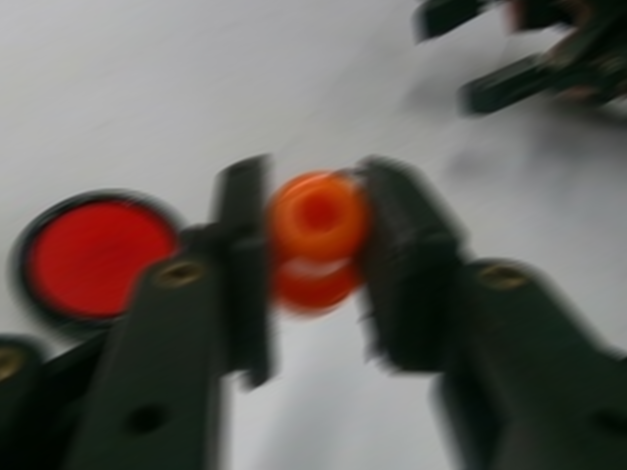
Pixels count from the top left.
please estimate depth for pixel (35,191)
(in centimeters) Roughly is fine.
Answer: 22 cm.
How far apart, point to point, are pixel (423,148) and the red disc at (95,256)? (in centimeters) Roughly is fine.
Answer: 20 cm.
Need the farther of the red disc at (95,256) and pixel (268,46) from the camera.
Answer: Pixel (268,46).
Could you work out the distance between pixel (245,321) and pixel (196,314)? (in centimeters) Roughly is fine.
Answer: 2 cm.
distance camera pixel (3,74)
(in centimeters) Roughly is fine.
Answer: 26 cm.
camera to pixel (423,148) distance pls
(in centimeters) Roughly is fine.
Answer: 31 cm.
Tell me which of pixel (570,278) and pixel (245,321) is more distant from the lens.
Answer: Pixel (570,278).
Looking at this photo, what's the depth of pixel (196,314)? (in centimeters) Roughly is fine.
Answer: 7 cm.
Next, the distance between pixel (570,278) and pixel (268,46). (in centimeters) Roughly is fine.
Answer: 23 cm.
